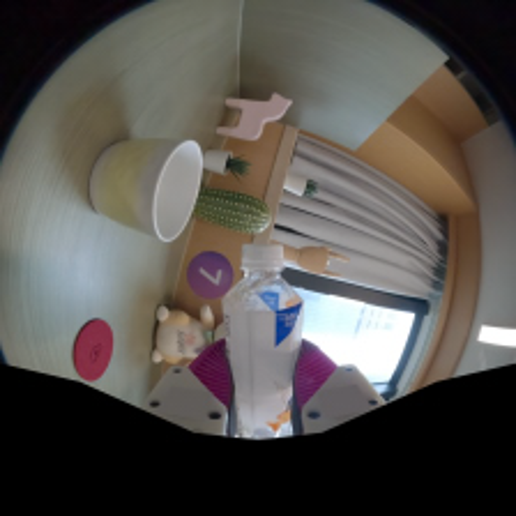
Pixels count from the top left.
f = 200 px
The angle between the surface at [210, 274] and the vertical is 1 deg.
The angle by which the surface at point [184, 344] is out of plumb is 16 deg.
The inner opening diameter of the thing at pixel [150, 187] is 8.6 cm.
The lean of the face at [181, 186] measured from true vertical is 25 deg.
